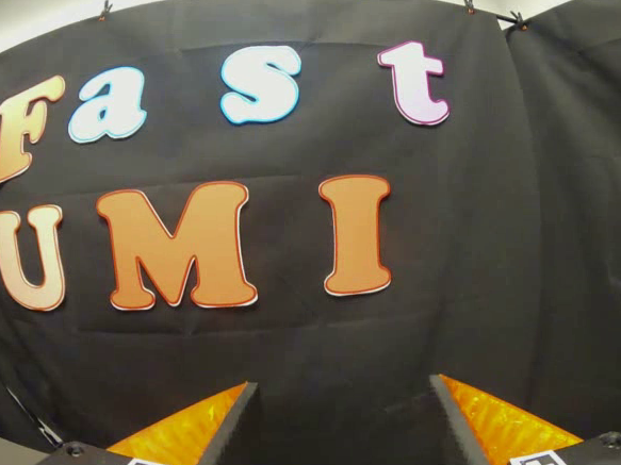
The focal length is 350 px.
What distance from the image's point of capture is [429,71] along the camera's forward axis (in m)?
0.846

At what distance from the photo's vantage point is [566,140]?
73.6 cm

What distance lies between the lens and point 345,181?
826 mm

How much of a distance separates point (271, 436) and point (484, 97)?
1.277m

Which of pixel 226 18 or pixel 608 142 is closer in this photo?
pixel 608 142

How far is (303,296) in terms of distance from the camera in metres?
0.819

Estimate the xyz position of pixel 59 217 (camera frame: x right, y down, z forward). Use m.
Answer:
(-0.674, -0.056, 0.753)

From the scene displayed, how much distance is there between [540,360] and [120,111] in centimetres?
142.6

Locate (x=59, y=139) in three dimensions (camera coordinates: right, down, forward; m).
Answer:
(-0.707, -0.303, 0.751)

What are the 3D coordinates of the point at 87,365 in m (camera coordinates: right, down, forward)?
(-0.655, 0.421, 0.784)

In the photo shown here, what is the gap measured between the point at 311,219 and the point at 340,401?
55.7 centimetres

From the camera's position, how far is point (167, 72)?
780 mm

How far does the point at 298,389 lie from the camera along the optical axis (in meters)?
0.819

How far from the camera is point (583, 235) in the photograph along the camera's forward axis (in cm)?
70.9

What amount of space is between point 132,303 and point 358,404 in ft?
2.192

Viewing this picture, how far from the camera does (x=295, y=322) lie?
81.8 cm

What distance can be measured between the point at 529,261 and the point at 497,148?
1.253 feet

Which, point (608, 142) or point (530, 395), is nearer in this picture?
point (608, 142)

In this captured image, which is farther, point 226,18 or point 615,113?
point 226,18

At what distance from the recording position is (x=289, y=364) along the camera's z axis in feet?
2.680

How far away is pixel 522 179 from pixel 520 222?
147mm
